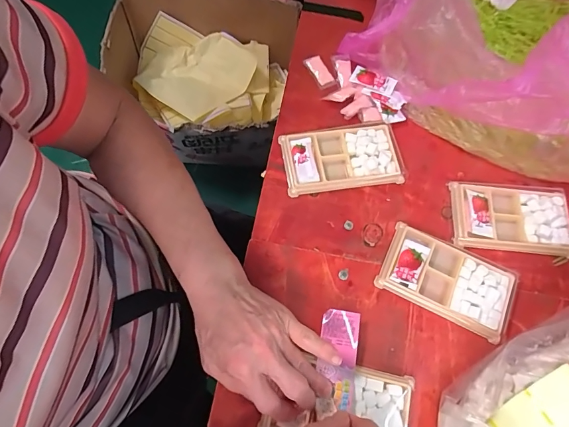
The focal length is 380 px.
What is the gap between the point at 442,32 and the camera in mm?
430

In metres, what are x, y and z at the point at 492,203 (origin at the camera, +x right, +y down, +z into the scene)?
(0.245, -0.011, 0.447)

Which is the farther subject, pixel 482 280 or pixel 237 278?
pixel 482 280

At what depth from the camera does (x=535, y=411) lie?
0.995 ft

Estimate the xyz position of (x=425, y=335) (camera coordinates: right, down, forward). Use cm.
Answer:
(14.7, 12.7, 39.5)

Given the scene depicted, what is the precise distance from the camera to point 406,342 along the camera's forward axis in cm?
39.0

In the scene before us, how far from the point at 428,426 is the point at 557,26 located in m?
0.446

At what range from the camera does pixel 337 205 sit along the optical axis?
0.442 m

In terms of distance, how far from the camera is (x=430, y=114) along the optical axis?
1.574ft

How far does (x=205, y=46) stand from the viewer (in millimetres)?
1181

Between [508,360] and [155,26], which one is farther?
[155,26]

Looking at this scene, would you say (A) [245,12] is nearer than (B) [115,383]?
No

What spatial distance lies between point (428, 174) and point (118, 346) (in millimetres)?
391

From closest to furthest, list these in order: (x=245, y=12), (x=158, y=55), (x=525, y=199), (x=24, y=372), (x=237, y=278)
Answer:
1. (x=24, y=372)
2. (x=237, y=278)
3. (x=525, y=199)
4. (x=245, y=12)
5. (x=158, y=55)

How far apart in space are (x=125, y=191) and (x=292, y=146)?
195mm

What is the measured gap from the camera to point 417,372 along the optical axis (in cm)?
38.0

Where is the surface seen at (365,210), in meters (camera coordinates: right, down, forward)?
(0.094, -0.003, 0.440)

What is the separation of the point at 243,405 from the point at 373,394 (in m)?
0.124

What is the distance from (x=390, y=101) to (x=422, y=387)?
1.082ft

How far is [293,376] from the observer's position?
0.319m

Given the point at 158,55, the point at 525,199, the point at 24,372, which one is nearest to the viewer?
the point at 24,372

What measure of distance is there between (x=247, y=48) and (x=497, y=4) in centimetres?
81.7

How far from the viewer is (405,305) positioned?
1.314 feet
